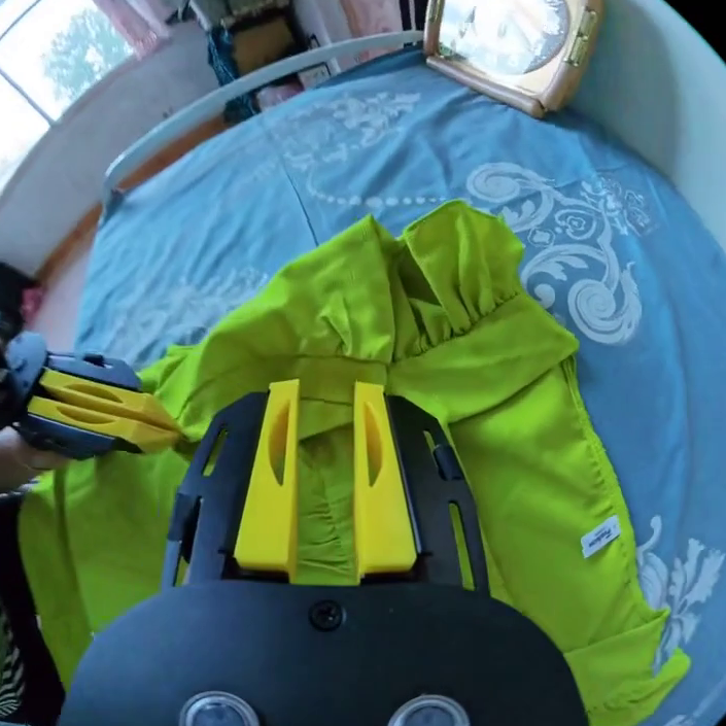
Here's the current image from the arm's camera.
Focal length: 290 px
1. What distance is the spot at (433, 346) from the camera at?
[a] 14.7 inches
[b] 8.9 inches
[b]
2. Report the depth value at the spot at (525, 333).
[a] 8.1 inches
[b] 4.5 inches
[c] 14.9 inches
[a]
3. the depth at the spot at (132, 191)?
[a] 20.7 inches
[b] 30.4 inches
[a]
